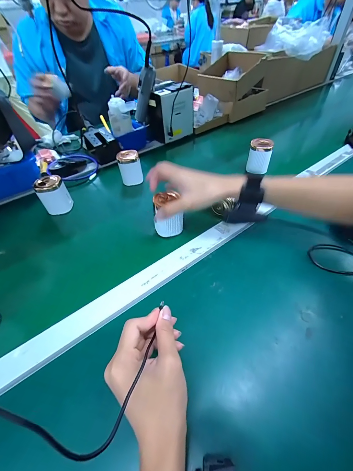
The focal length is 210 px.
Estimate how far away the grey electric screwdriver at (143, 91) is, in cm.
61.2
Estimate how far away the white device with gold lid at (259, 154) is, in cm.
54.0
